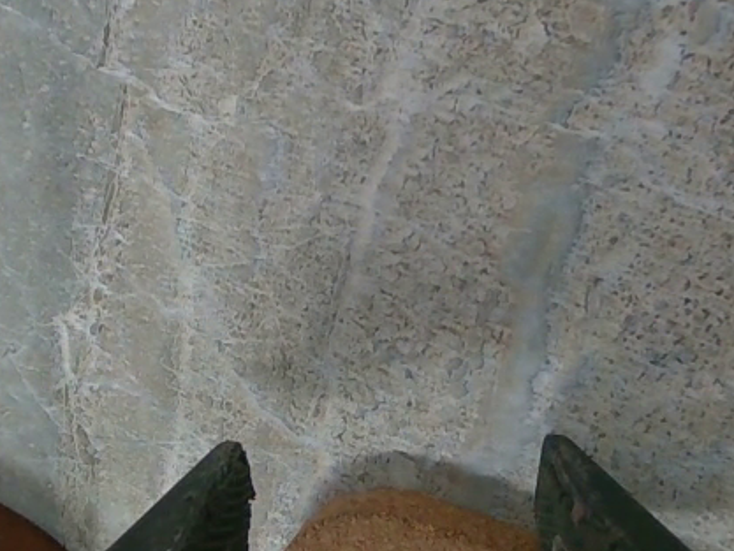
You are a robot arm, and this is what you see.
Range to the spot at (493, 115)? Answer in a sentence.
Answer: The distance from the camera to the spot at (493, 115) is 3.4 inches.
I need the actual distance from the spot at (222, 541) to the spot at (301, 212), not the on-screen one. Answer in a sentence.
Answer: A string stretched from the spot at (222, 541) to the spot at (301, 212) would measure 1.8 inches.
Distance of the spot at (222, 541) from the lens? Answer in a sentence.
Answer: The spot at (222, 541) appears at a camera distance of 3.3 inches.
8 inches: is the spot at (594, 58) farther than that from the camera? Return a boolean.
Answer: false
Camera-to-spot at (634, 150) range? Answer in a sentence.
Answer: From where the picture was taken, the spot at (634, 150) is about 3.3 inches away.
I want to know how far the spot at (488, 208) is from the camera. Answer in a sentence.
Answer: The spot at (488, 208) lies at roughly 3.6 inches from the camera.
